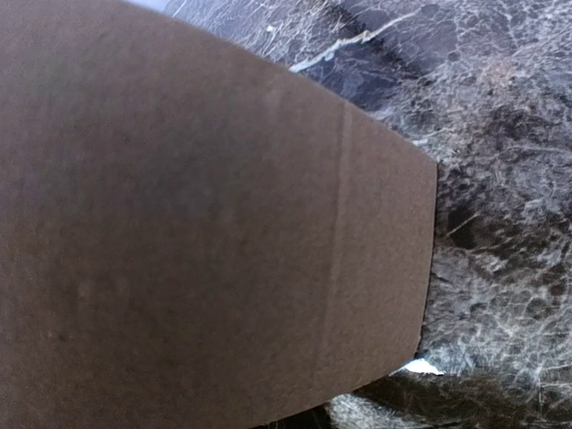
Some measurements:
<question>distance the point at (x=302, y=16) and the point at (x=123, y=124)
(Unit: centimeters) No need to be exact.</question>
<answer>about 13 cm</answer>
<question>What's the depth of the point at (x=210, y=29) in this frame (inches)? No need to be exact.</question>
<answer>about 9 in</answer>
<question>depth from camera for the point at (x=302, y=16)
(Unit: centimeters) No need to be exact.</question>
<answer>about 12 cm</answer>
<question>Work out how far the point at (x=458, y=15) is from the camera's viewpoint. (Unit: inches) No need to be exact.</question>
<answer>about 3 in</answer>
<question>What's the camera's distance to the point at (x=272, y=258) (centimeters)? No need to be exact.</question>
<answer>about 4 cm</answer>
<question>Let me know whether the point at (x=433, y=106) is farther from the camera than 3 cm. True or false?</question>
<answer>true</answer>
